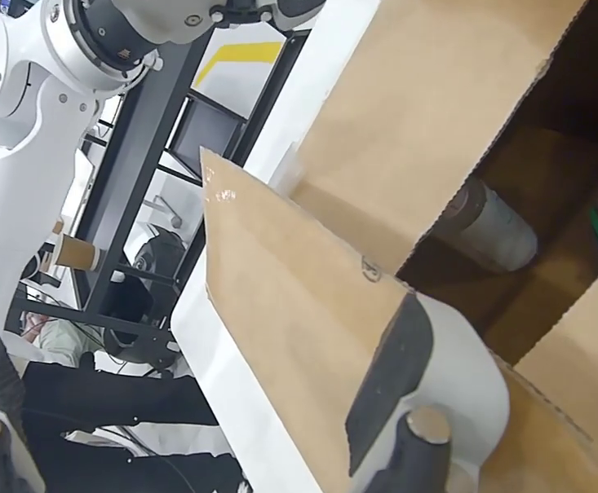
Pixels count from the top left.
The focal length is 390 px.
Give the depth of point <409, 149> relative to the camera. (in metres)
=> About 0.216 m.
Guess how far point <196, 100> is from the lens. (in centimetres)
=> About 182.2 cm.
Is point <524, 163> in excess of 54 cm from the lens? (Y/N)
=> N.
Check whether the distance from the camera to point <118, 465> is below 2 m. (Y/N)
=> Y.
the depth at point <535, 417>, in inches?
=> About 3.8 in.
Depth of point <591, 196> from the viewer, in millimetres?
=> About 292 mm.
